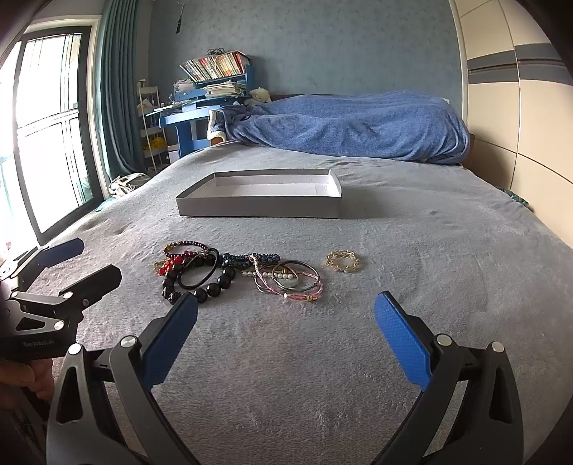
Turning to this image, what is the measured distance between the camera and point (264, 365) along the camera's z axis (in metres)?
0.141

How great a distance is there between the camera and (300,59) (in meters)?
1.416

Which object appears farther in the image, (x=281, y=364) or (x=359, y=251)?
(x=359, y=251)

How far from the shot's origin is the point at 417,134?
79.2 cm

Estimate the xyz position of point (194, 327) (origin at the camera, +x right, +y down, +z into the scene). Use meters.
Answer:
(-0.078, 0.082, 0.171)

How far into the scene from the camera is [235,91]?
1.208m

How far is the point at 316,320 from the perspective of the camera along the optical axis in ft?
0.590

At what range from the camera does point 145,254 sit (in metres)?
0.275

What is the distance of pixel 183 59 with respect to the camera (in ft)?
4.941

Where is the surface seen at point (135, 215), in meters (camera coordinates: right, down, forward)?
(-0.322, -0.042, 0.398)

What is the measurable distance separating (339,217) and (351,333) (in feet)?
0.733

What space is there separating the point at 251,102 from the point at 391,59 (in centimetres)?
126.6

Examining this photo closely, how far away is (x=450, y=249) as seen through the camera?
0.840 ft

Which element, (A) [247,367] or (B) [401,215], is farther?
(B) [401,215]

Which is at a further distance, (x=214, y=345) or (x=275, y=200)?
(x=275, y=200)

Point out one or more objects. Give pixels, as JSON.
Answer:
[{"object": "window", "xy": [46, 125]}, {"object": "gold bracelet", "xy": [342, 262]}]

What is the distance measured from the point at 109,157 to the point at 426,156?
7.589 feet

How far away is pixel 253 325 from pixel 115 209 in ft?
1.555
